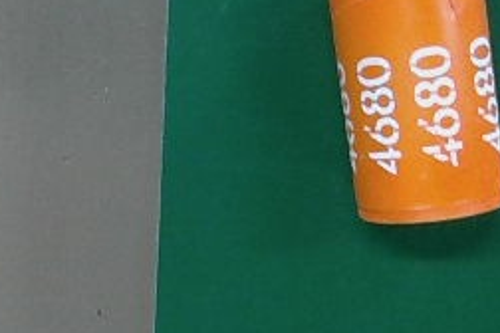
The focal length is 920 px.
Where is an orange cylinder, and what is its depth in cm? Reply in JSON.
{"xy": [409, 6], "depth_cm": 27.0}
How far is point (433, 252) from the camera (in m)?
0.31
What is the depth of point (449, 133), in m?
0.28
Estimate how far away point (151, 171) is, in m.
0.38
